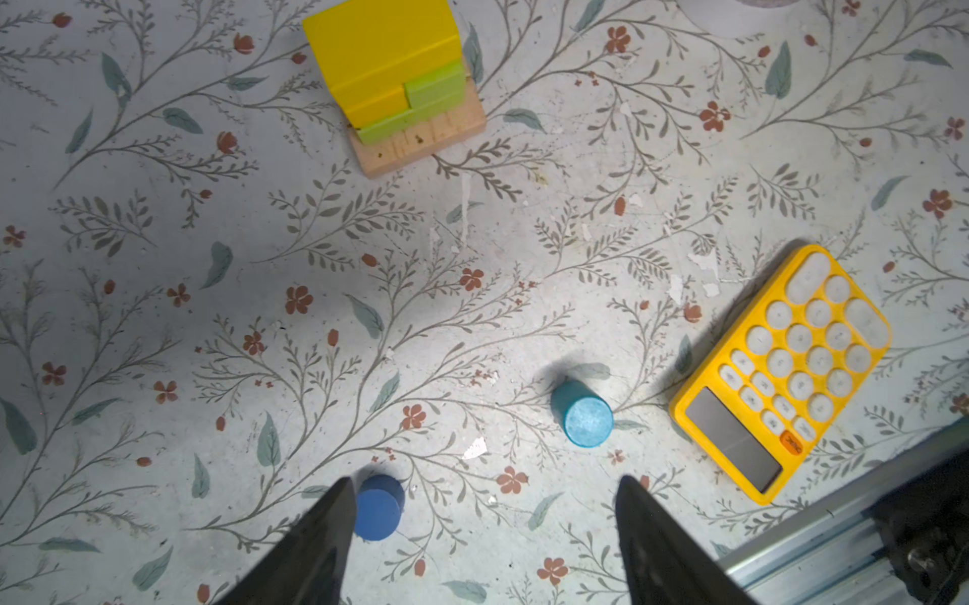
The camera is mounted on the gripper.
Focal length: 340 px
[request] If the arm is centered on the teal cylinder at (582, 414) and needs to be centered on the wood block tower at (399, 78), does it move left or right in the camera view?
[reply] left
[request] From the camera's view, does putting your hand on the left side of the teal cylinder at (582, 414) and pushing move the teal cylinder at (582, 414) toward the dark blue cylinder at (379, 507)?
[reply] no
